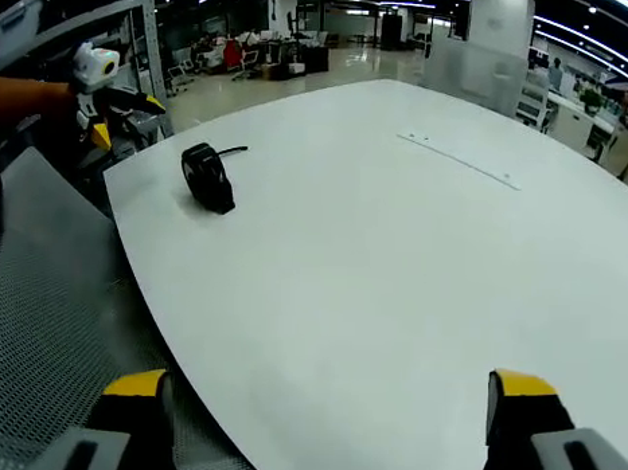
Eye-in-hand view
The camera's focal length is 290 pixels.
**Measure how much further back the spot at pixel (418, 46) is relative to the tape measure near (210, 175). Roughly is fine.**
4.9 m

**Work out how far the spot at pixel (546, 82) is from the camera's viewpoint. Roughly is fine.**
1.8 m

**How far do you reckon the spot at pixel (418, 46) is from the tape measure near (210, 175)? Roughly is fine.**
7.1 m

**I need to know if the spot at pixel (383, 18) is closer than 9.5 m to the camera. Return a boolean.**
True

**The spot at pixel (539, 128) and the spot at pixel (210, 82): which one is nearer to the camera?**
The spot at pixel (539, 128)

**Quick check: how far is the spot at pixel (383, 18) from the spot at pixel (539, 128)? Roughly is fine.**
4.9 m

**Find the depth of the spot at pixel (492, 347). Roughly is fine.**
0.2 m

